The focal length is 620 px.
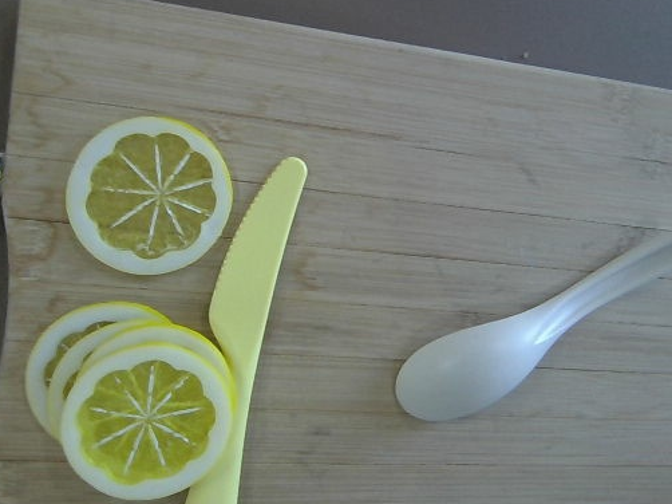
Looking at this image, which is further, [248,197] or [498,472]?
[498,472]

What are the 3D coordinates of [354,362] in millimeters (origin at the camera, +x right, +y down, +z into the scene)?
(7, 45, 257)

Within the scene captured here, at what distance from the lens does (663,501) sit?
0.296 m

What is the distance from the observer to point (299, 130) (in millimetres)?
243

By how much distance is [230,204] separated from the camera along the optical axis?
0.778ft

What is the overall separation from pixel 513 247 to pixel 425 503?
0.381 ft

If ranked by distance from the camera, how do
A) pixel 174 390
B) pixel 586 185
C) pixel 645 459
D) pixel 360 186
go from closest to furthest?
pixel 174 390 < pixel 360 186 < pixel 586 185 < pixel 645 459

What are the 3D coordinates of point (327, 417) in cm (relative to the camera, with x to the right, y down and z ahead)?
(-0.3, 6.8, 25.8)

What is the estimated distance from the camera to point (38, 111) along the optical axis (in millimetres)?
223

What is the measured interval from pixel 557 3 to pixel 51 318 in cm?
25.1

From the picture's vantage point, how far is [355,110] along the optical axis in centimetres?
24.6

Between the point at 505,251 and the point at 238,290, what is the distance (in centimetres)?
11.4

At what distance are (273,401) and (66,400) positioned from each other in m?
0.076

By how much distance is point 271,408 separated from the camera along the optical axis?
25.2 cm

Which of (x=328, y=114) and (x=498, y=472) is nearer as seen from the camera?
(x=328, y=114)

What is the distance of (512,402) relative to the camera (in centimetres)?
27.4

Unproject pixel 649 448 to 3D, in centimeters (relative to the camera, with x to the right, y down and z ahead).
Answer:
(14.7, 9.2, 29.2)

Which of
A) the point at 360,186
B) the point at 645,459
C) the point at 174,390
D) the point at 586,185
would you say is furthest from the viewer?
the point at 645,459

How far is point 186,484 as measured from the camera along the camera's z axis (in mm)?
232

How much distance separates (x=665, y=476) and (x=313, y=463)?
171mm

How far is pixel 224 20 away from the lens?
23.2cm

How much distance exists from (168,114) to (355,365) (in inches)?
4.84

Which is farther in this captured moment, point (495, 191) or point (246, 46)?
point (495, 191)
